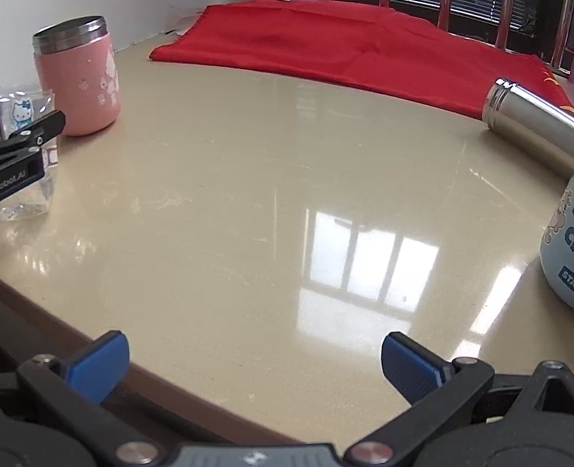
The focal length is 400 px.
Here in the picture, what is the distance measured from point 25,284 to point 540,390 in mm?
276

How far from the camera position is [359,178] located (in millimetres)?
317

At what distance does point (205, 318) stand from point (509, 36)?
866 mm

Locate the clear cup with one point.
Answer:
[23, 200]

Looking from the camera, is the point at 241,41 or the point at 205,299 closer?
the point at 205,299

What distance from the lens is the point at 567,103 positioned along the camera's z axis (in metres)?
0.449

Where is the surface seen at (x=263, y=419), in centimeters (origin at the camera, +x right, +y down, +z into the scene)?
(-1.0, 8.6, 17.1)

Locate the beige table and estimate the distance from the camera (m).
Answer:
(281, 202), 0.291 m

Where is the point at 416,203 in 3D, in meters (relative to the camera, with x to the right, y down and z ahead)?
(0.099, -0.023, 0.295)

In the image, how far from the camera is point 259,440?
0.171 meters

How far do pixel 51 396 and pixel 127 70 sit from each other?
57.0cm

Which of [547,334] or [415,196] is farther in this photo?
[415,196]

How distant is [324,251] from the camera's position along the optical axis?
0.255m

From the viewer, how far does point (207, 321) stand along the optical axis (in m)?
0.212

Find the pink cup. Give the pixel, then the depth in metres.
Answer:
(77,83), 0.324 metres

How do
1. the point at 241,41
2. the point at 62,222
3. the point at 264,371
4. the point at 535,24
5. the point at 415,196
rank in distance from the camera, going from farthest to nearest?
1. the point at 535,24
2. the point at 241,41
3. the point at 415,196
4. the point at 62,222
5. the point at 264,371

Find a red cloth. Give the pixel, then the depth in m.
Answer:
(358, 45), 0.550 m

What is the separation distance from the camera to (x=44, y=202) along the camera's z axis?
28.1cm

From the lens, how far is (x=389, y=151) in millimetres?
353

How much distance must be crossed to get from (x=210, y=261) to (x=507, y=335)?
188 mm

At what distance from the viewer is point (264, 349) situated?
200 mm
